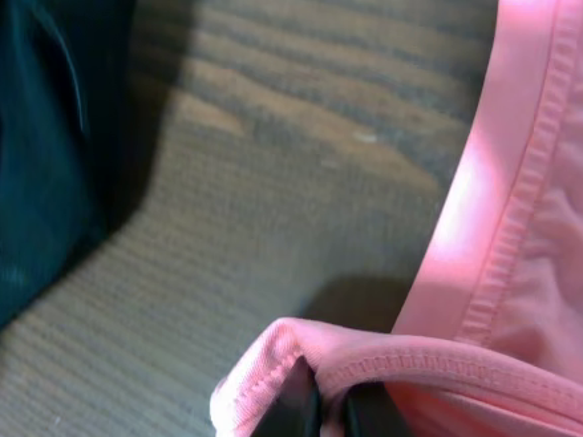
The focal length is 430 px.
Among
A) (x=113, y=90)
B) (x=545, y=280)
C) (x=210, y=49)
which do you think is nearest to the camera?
(x=545, y=280)

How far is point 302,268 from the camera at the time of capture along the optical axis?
0.117m

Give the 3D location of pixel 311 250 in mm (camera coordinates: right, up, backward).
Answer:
(6, -9, -118)

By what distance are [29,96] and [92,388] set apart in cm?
8.2

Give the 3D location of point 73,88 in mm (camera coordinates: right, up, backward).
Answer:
(-54, 32, -111)

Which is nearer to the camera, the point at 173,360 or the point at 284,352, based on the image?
the point at 284,352

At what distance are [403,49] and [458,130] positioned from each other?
3.0cm

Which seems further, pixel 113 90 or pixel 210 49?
pixel 210 49

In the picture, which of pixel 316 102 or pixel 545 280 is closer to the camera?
pixel 545 280

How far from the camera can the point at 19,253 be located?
0.118 meters

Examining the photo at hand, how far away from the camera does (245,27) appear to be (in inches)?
5.59

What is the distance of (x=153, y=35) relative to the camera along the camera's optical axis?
0.153m

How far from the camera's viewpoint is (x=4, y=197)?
0.114m

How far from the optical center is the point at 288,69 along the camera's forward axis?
0.133 m

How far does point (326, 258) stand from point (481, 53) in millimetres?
71

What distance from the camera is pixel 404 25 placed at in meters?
0.125

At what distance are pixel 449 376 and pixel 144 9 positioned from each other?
0.502 feet

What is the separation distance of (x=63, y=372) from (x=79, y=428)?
0.017 metres

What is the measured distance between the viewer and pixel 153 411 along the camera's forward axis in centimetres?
12.1

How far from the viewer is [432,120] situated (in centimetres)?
11.6

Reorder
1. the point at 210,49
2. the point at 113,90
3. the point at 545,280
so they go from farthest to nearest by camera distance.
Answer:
the point at 210,49
the point at 113,90
the point at 545,280

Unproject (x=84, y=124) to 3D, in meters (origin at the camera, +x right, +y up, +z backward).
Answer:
(-0.052, 0.024, -0.113)

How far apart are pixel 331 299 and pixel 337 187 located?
0.031 m
